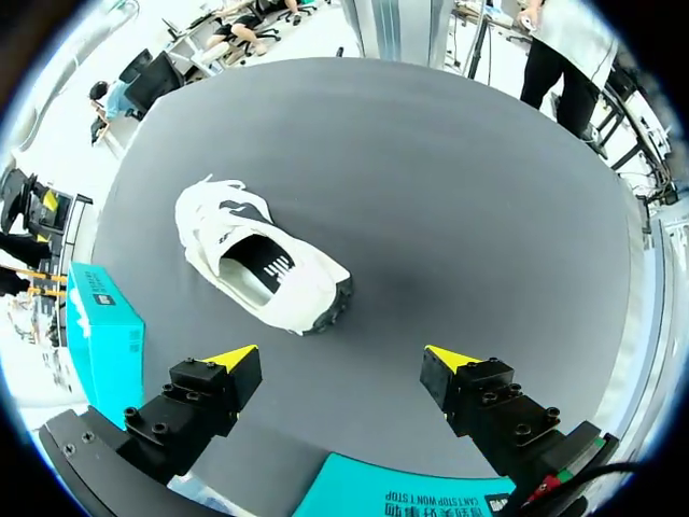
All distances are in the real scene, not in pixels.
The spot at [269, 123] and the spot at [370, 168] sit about 0.205 m from each other.
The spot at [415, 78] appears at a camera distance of 0.288 m.
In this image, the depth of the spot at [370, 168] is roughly 0.274 m.
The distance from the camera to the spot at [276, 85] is 0.341 m.
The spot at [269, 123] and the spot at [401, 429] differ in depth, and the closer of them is the spot at [401, 429].
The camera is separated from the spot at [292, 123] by 0.311 m.
